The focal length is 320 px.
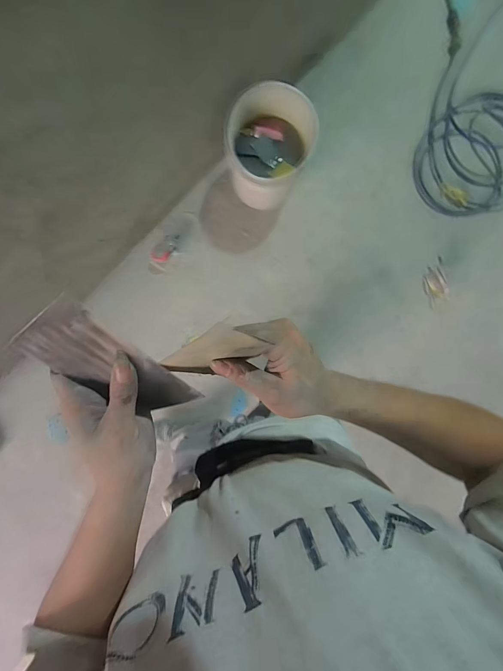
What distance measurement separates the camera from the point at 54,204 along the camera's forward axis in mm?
853

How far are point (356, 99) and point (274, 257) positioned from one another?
2.585 feet

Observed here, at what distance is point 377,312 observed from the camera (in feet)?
4.923

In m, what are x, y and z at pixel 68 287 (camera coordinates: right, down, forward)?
(-0.653, -0.171, 1.148)

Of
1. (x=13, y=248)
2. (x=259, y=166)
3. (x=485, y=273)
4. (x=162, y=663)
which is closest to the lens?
(x=162, y=663)

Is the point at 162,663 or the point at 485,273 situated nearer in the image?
the point at 162,663

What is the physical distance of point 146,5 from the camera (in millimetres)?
613

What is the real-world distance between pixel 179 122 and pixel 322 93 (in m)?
0.733

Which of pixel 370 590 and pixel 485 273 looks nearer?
pixel 370 590

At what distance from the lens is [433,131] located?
53.21 inches

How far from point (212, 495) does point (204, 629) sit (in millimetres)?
156

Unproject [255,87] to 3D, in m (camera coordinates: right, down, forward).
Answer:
(0.011, -0.761, 0.988)

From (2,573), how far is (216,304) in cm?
140.5

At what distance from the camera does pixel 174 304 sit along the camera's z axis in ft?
4.451

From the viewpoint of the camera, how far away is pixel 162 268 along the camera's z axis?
52.81 inches

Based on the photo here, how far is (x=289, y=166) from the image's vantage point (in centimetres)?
112.8

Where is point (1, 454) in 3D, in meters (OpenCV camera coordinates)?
(-1.016, 0.485, 1.310)

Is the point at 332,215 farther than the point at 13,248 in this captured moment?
Yes

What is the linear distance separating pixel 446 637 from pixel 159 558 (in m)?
0.261

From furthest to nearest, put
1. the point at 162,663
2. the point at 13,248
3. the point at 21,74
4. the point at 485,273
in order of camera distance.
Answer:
the point at 485,273
the point at 13,248
the point at 21,74
the point at 162,663

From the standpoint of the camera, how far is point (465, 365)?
143.7 cm

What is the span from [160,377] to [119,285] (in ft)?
3.713

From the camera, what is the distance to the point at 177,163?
3.549 ft
